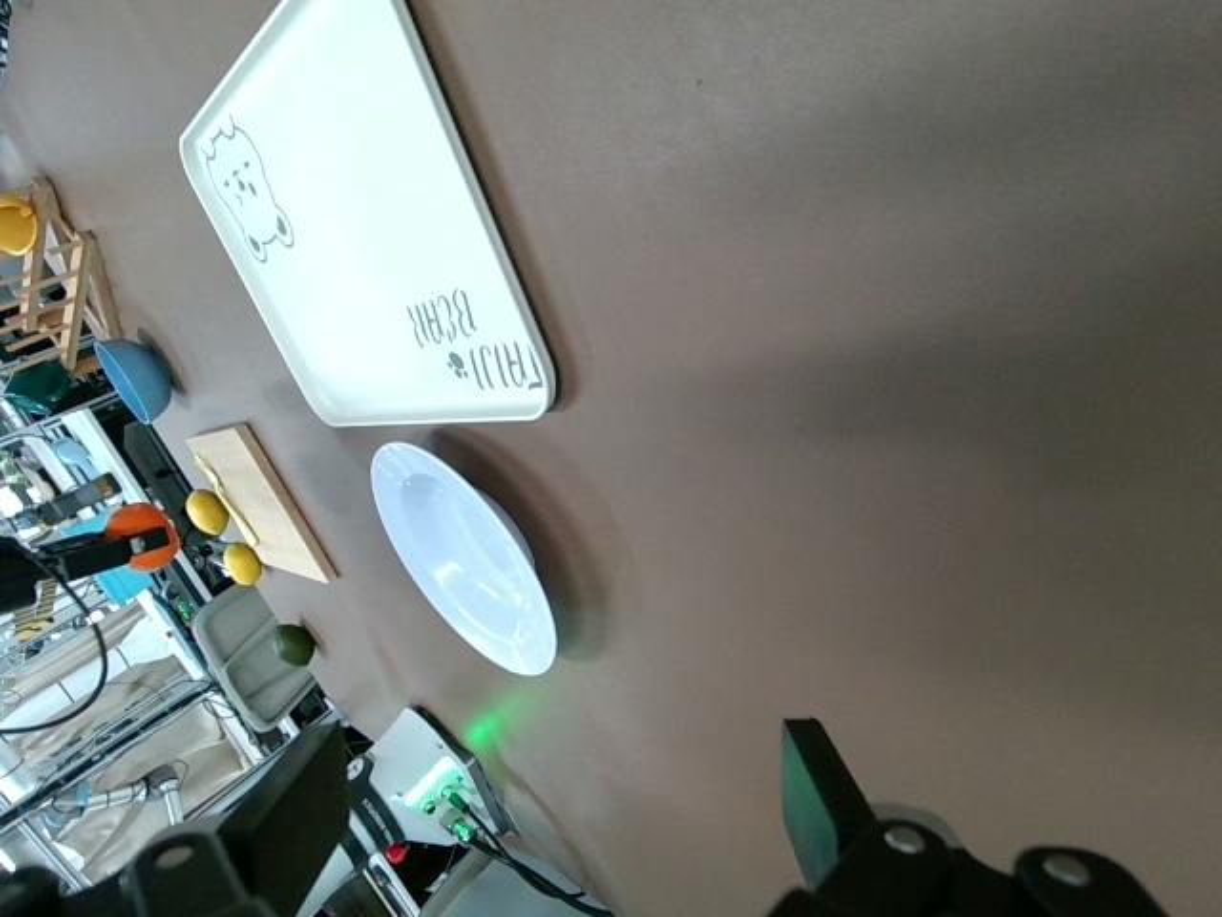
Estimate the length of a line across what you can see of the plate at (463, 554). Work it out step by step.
Real size ≈ 21.4 cm
Edges: (386, 443), (548, 670)
Apparent size = √((548 - 386)² + (670 - 443)²) = 279 px
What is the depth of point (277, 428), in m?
0.86
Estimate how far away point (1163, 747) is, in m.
0.28
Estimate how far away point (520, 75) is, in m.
0.34
